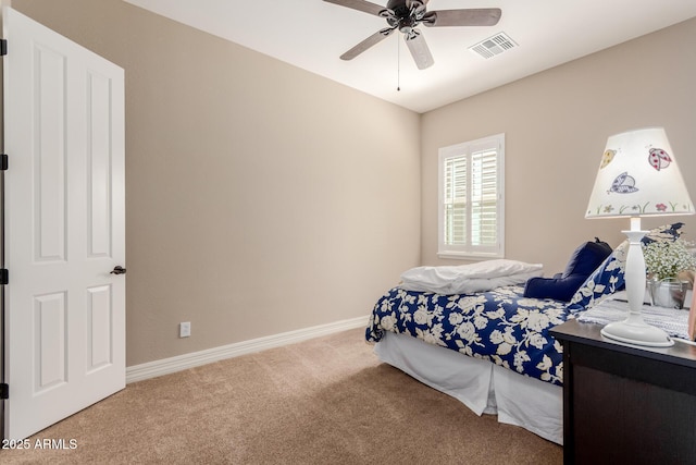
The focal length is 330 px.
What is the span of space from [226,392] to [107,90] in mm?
2248

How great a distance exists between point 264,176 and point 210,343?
160 cm

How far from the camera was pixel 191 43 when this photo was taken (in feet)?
9.04

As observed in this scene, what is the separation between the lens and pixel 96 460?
63.9 inches

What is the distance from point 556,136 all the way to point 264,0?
119 inches

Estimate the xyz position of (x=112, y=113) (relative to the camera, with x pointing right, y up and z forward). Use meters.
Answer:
(-1.63, 0.82, 2.25)

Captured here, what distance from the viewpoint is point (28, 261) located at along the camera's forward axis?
1.82 meters

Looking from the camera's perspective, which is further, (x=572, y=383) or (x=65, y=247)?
(x=65, y=247)

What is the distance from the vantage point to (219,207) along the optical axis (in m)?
2.91

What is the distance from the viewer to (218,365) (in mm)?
2779

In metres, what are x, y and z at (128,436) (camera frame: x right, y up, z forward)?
(-1.22, -1.13, 1.81)

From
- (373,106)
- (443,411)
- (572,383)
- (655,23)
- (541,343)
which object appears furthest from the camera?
(373,106)

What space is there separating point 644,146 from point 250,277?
2869 mm

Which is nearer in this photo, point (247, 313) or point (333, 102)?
point (247, 313)

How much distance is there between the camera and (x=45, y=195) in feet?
6.23

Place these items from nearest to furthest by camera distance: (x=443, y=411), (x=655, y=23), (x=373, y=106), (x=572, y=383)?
(x=572, y=383) → (x=443, y=411) → (x=655, y=23) → (x=373, y=106)

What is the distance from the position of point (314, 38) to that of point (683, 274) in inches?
124

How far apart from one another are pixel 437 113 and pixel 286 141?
7.49 feet

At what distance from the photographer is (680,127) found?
8.70 feet

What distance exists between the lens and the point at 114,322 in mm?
2250

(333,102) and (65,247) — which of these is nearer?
(65,247)

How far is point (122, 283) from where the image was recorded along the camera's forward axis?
7.57 feet

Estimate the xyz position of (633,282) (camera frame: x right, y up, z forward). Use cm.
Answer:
(100, -18, 114)
